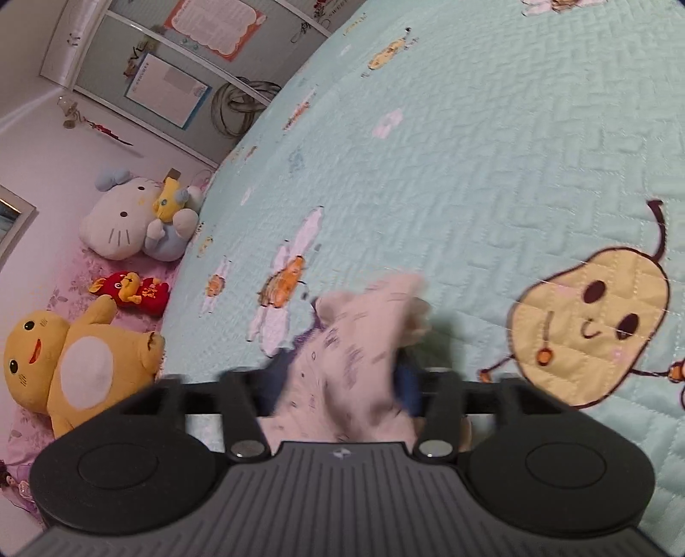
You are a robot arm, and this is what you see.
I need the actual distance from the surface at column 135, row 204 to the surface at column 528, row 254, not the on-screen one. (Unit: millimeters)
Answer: 1476 mm
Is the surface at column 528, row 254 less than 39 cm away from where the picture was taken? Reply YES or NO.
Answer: YES
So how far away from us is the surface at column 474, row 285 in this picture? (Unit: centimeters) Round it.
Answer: 18 cm
